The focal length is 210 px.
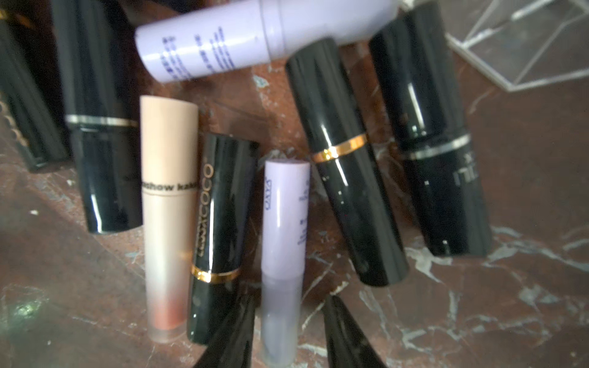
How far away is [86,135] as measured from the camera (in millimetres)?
71

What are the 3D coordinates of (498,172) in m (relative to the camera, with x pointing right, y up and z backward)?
(0.083, 0.005, -0.081)

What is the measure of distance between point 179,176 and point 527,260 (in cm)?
14.4

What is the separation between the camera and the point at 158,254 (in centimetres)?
8.0

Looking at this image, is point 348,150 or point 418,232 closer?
point 348,150

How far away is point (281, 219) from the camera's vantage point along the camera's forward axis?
0.074m

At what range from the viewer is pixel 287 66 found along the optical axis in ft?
0.217

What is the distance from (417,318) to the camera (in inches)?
3.74

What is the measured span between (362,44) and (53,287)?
0.180 metres

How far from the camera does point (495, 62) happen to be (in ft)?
0.239

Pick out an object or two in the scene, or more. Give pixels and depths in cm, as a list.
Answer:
- small lilac lipstick (284, 216): 7.4 cm

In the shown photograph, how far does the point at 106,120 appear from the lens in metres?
0.070

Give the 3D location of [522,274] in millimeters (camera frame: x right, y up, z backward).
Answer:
(100, -35, -88)

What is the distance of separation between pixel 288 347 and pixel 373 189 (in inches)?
2.65

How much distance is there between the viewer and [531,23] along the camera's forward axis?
6.9 centimetres

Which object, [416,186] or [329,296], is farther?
[329,296]

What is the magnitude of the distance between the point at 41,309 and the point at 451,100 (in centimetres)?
20.5
